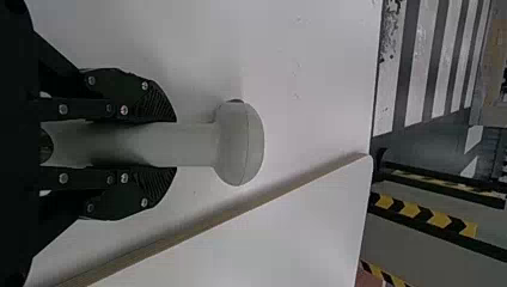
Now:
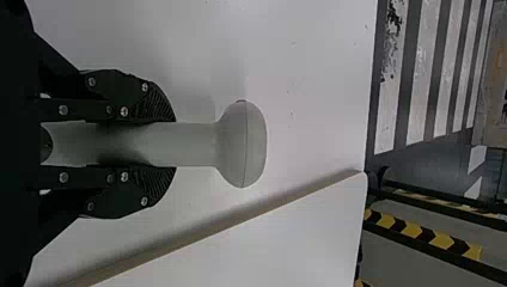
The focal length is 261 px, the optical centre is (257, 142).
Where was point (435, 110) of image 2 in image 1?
[434, 91]
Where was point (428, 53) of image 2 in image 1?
[428, 32]
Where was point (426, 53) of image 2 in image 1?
[426, 32]
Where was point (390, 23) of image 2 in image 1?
[390, 0]
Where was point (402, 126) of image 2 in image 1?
[401, 107]
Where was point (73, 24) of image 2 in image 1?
out of view
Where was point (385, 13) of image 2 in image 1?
out of view
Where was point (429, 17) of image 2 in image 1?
out of view
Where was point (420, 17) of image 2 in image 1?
out of view
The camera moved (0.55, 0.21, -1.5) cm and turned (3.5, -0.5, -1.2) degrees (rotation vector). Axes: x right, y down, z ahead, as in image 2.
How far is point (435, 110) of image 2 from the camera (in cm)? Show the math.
In image 1: (434, 91)
Lens distortion: small
With the camera's turn undone = (434, 91) rotated by (-3.5, 0.5, 1.2) degrees = (436, 111)
Shift in x = 436 - 435 = 1 px, too small to triangulate
Estimated depth ≈ 322.8 cm
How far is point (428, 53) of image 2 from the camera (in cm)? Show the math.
In image 1: (428, 32)
Lens distortion: small
With the camera's turn undone = (428, 32) rotated by (-3.5, 0.5, 1.2) degrees = (429, 53)
Shift in x = 429 - 428 = 1 px, too small to triangulate
Estimated depth ≈ 277.2 cm
